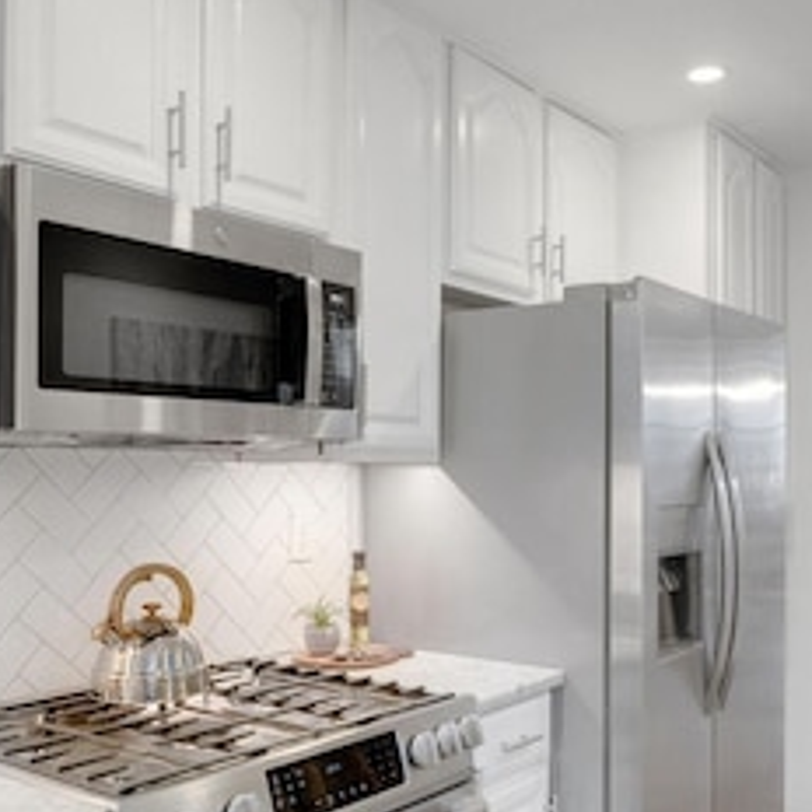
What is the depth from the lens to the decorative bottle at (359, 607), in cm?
255.9
